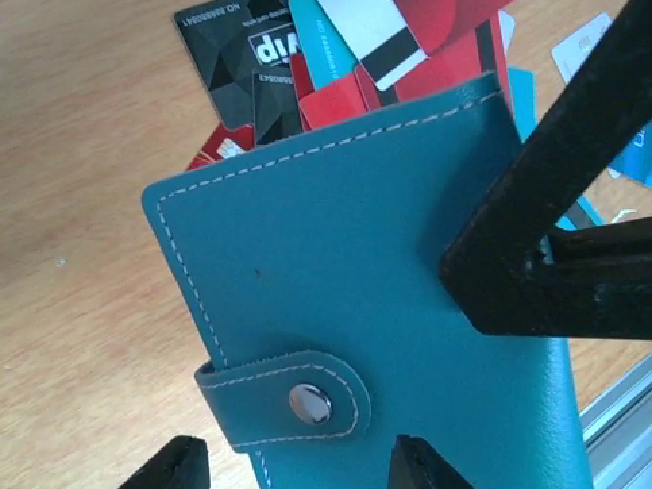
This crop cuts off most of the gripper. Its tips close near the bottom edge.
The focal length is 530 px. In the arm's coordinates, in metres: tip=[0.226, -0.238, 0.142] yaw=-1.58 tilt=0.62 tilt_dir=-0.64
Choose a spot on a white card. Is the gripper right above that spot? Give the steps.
White card: pixel (571, 53)
Spot straight below the gripper: (261, 437)
Offset right in the picture ≈ 0.220 m
Offset up in the picture ≈ 0.173 m
Picture right, in the arm's axes = (cos(yaw), sin(yaw)) = (cos(-1.58), sin(-1.58)) = (-0.009, -1.000)
Picture up, in the arm's axes = (-sin(yaw), cos(yaw)) = (1.000, -0.009)
Move = offset right × picture right + offset up × picture up = 0.220 × (-0.009, -1.000) + 0.173 × (1.000, -0.009) = (0.171, -0.222) m
Goal = tip + move = (0.226, -0.238) + (0.171, -0.222) = (0.397, -0.460) m
Distance to move = √(0.171² + (-0.222)²) = 0.280 m
Lined up (within 0.02 m)? 0.280 ≥ 0.02, so no
